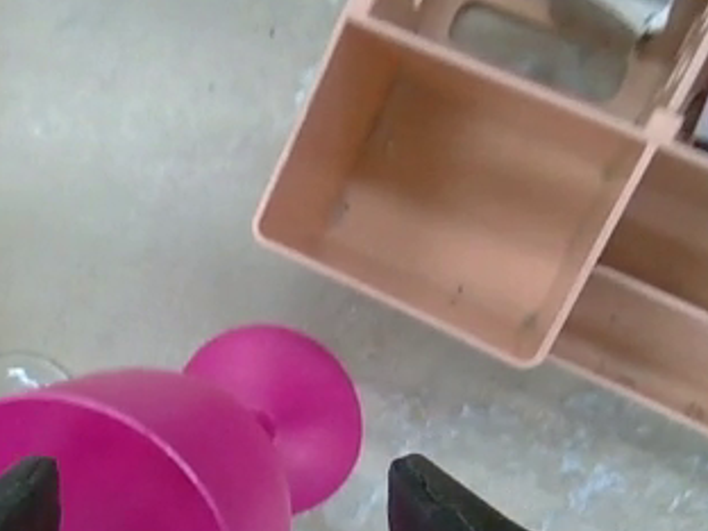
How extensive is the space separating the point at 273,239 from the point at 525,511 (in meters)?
0.146

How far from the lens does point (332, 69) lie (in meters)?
0.245

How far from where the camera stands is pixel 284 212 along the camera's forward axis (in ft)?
0.869

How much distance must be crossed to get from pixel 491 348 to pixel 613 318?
0.083 metres

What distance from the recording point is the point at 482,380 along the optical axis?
0.322 m

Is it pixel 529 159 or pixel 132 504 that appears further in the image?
pixel 529 159

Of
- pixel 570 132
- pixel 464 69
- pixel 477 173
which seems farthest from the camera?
pixel 477 173

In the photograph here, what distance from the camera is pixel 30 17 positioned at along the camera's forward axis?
1.142ft

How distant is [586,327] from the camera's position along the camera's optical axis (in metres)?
0.306

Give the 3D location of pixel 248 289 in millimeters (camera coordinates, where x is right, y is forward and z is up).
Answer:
(-40, 336, -9)

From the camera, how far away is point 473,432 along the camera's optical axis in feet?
1.059

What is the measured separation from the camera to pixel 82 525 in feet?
0.576

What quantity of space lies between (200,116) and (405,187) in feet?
0.266

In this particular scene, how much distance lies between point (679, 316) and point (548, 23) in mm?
104

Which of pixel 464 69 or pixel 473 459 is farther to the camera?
pixel 473 459

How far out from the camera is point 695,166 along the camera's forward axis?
0.228 meters

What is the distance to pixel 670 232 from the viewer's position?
0.961ft

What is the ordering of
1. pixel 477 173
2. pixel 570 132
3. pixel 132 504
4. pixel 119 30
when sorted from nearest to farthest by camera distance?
1. pixel 132 504
2. pixel 570 132
3. pixel 477 173
4. pixel 119 30

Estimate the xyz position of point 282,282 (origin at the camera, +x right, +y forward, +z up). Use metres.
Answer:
(-0.027, 0.334, -0.007)

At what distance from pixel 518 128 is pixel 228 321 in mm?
123

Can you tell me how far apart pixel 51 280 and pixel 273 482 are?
0.188 m

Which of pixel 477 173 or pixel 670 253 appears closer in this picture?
pixel 670 253

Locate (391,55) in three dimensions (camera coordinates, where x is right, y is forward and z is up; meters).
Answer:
(0.010, 0.268, 0.059)
